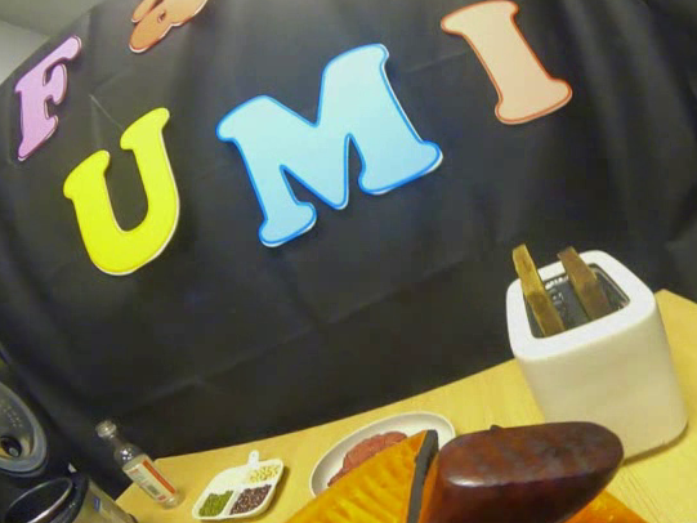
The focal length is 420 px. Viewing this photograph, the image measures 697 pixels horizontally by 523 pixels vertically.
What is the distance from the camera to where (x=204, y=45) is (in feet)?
2.445

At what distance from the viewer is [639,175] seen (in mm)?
620

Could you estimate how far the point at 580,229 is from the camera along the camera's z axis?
66.2cm

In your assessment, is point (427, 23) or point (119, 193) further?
point (119, 193)

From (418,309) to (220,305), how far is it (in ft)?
1.223

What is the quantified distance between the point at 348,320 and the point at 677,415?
1.825 feet

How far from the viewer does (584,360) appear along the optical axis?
0.856 ft

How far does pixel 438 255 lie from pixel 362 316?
0.593ft

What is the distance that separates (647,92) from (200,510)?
1.150 m

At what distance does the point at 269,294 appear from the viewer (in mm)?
749

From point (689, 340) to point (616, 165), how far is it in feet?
1.425

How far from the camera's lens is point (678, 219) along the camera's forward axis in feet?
1.948

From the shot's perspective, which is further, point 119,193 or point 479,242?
point 119,193

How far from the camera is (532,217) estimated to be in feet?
2.190

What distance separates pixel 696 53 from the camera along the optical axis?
1.547ft

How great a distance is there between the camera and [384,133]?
699 mm

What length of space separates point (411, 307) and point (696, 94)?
736mm

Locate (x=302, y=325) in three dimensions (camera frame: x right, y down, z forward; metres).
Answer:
(-0.088, 0.130, 0.745)

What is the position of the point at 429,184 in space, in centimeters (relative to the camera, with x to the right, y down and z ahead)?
(13.7, -15.1, 69.4)

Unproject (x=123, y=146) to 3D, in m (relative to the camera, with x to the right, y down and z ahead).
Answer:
(-0.505, -0.267, 0.767)

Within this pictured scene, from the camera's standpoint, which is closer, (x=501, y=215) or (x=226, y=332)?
(x=501, y=215)
